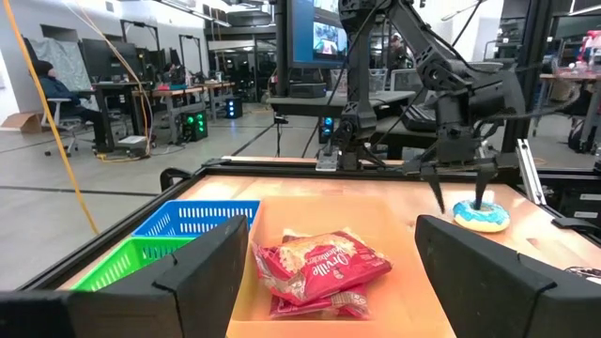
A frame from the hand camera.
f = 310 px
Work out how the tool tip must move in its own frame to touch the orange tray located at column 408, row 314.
right by 10.2 centimeters, down by 19.9 centimeters, forward by 15.6 centimeters
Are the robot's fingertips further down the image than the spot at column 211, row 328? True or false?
false
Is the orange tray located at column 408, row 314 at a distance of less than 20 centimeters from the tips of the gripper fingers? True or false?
false
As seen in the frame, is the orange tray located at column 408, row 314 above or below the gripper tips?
below
